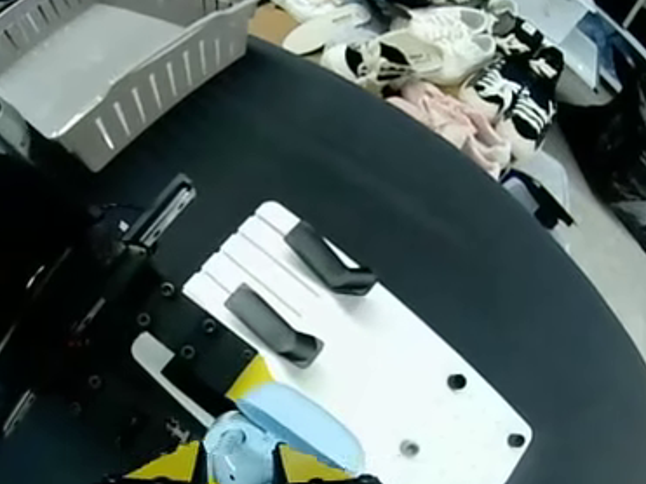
From the grey slatted basket seen at (94,53), how far is the spot at pixel (115,394)? Give it in inches. Tell me briefly.
Around 17.8 inches, point to point.
Give an estimate of the distance between the spot at pixel (115,51) and the spot at pixel (507,333). Give it in inches. Tell me briefly.
Approximately 20.6 inches.
At what distance from the camera does the grey slatted basket seen at (94,53) appear? Give it in inches. Answer in a sentence.
It's about 14.3 inches away.
How much further from the lens than the spot at pixel (115,394) is the spot at pixel (77,448)? Give it in inches. Answer in a sentence.
It's 3.4 inches farther away.
Looking at this photo, is the light-blue earbud case seen at (291,423) or the spot at pixel (507,333) farther from where the picture was taken? Answer in a sentence.
The more distant is the spot at pixel (507,333).
Which has the larger distance to the camera, the spot at pixel (26,390) or the spot at pixel (521,425)? Answer in a sentence.
The spot at pixel (521,425) sits farther back.
